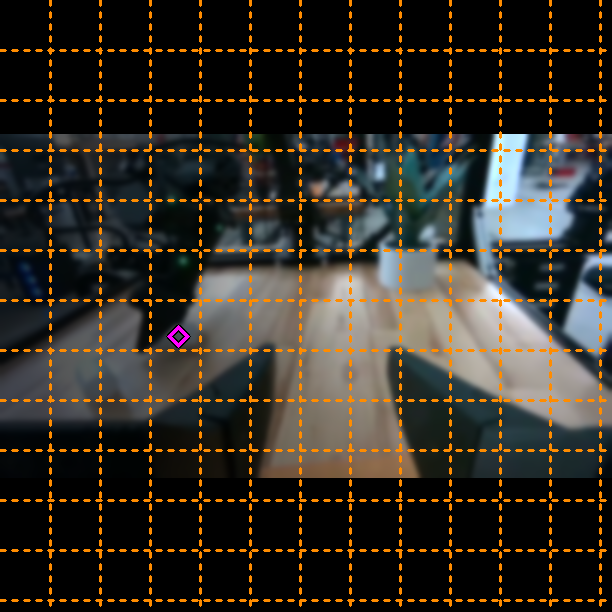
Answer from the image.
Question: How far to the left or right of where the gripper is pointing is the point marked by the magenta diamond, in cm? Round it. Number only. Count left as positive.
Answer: +19

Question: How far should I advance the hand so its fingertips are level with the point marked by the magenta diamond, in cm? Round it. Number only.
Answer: 30

